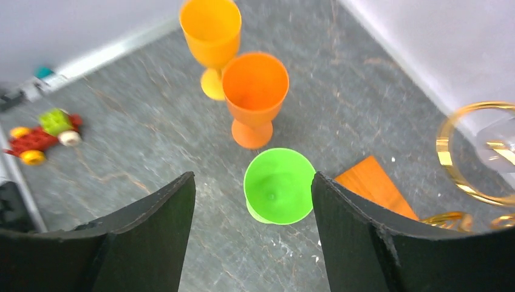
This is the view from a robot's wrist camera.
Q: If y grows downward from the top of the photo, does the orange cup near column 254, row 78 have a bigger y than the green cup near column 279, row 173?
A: no
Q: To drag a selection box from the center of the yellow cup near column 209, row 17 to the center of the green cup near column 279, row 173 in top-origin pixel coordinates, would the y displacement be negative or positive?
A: positive
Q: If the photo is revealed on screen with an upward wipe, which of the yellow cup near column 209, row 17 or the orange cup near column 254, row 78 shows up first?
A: the orange cup
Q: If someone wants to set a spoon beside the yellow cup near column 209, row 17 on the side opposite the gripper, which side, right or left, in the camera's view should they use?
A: left
